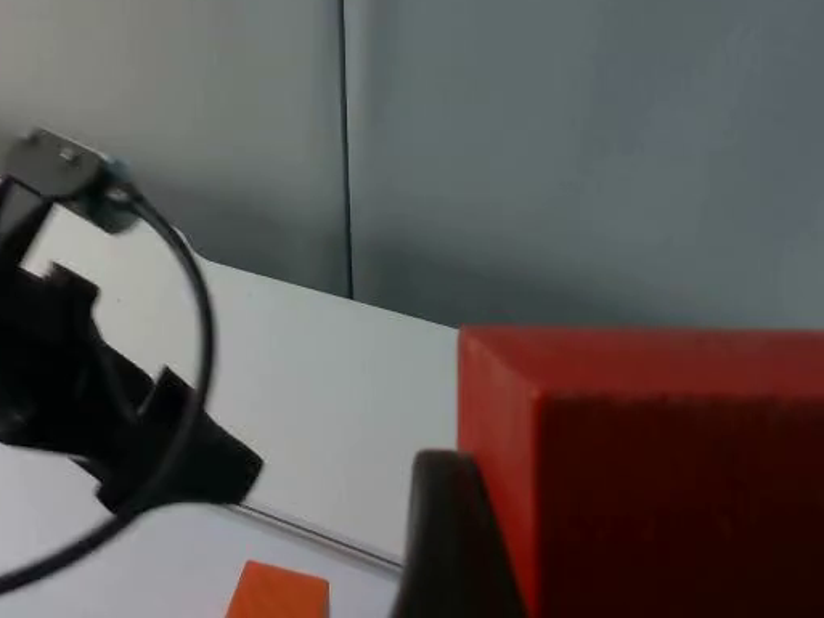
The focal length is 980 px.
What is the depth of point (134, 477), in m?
0.375
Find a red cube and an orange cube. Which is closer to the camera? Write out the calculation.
Red cube: at (648, 464), depth ≈ 8.3 cm
Orange cube: at (280, 594), depth ≈ 54.1 cm
Comparison: 8.3 < 54.1
Answer: red cube
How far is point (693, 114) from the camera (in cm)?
61.1
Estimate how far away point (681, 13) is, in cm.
56.9
